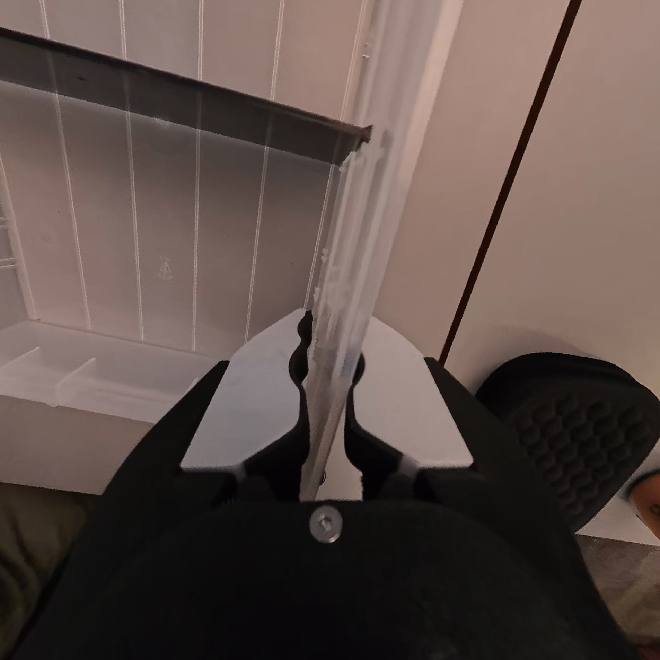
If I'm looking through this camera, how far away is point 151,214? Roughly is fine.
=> 16 cm
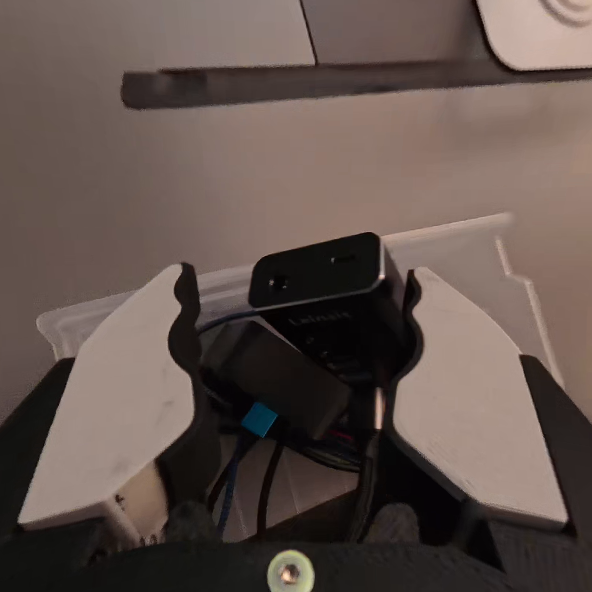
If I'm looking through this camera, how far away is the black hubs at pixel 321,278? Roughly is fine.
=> 13 cm
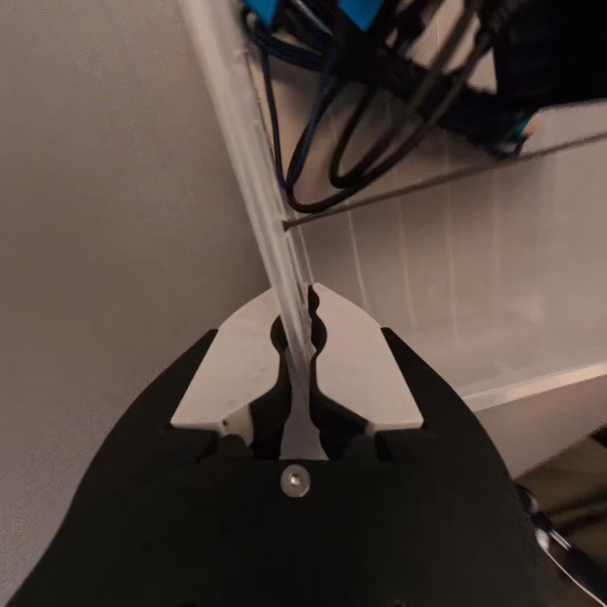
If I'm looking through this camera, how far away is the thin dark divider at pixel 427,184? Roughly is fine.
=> 17 cm
